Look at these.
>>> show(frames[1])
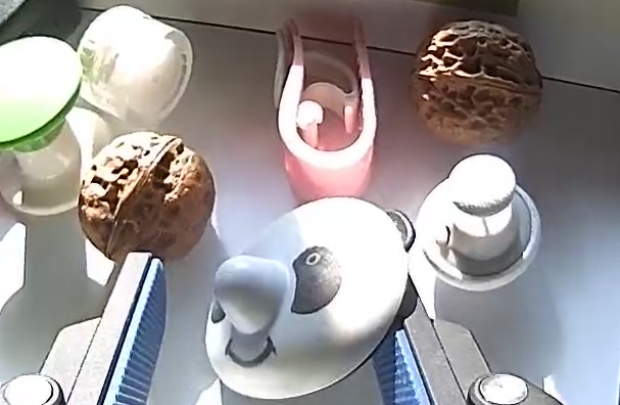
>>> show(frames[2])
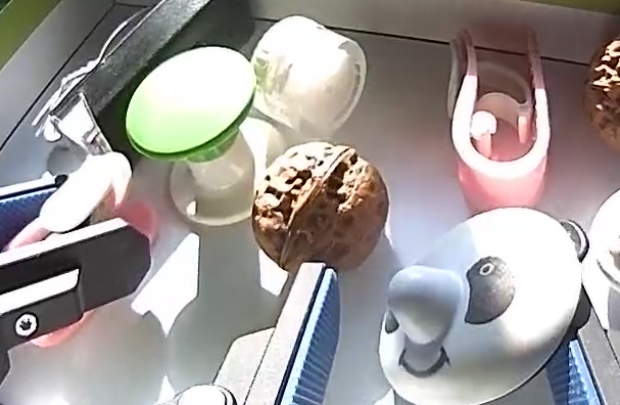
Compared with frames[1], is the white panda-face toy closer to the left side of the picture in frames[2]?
No
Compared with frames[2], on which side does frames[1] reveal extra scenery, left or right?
Right
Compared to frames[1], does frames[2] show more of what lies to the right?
No
